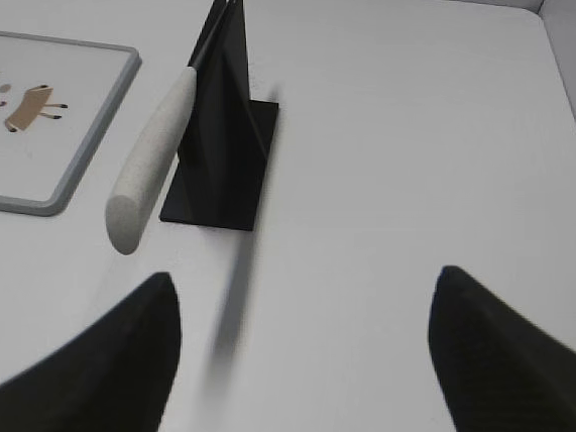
forward distance from the gripper tips along the approach axis to the handle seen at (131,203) - 0.13 meters
fingertip-to-handle lateral offset - Left: 0.09 meters
